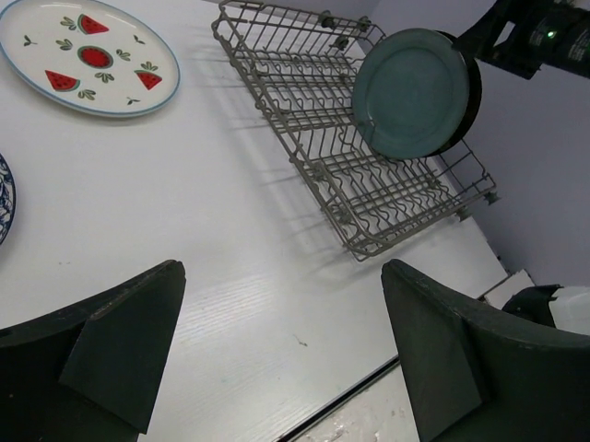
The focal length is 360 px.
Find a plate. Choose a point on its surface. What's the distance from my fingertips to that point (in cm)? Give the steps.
Where the fingertips would meet: pixel (283, 265), depth ≈ 14.9 cm
Plate: pixel (410, 94), depth ≈ 63.5 cm
Ahead = object depth - fingertip depth = 63.5 - 14.9 = 48.6 cm
Right of the fingertips ≈ 20.6 cm
Down from the fingertips ≈ -25.0 cm
Total distance = √(ahead² + right² + down²) = √(48.6² + 20.6² + (-25.0)²) = 58.4 cm
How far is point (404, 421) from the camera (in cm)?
44.9
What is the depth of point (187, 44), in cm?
58.0
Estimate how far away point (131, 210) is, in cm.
40.1
